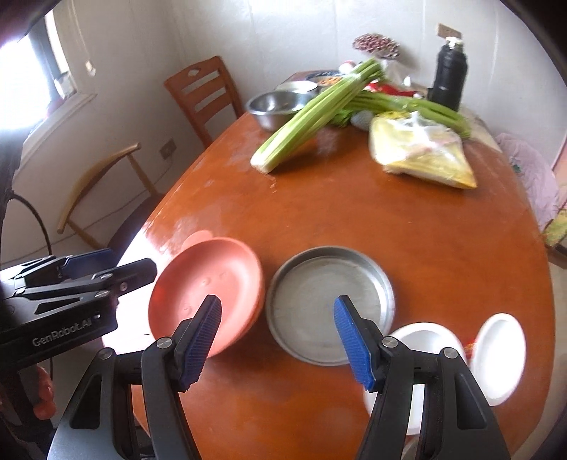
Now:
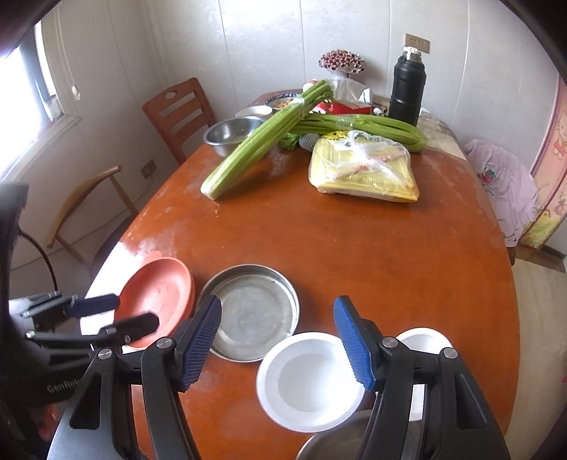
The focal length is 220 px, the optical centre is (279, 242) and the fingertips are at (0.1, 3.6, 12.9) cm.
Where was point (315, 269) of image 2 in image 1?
[395, 253]
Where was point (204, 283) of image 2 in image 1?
[275, 268]
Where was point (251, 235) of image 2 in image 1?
[319, 214]
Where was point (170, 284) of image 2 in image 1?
[225, 271]
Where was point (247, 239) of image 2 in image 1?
[316, 218]
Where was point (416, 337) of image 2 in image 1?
[499, 324]
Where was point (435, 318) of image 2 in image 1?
[499, 309]
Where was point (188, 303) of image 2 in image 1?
[259, 293]
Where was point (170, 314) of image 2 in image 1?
[231, 308]
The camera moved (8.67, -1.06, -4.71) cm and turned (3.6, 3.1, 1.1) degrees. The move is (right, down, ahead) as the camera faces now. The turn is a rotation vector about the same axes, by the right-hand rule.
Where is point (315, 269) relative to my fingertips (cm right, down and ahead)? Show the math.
In image 1: (395, 253)
Lens distortion: too large to triangulate
Depth ≈ 31.6 cm
Right of the camera = (x − centre x) × depth / focal length = (315 − 279) × 31.6 / 220 = 5.2 cm
Down from the camera = (y − centre y) × depth / focal length = (269 − 242) × 31.6 / 220 = 3.9 cm
Offset = (right, down, depth) − fingertips = (5.2, 3.9, 31.6) − (0.1, 3.6, 12.9) = (5.1, 0.3, 18.7) cm
Would the fingertips close on that exact spot? no
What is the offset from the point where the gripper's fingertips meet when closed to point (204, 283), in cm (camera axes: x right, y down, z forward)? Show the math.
In image 1: (275, 268)
Lens distortion: too large to triangulate
Depth ≈ 31.7 cm
Right of the camera ≈ -11.5 cm
Down from the camera ≈ 6.3 cm
Offset = (right, down, depth) − fingertips = (-11.5, 6.3, 31.7) − (0.1, 3.6, 12.9) = (-11.6, 2.7, 18.8) cm
Would the fingertips close on that exact spot? no
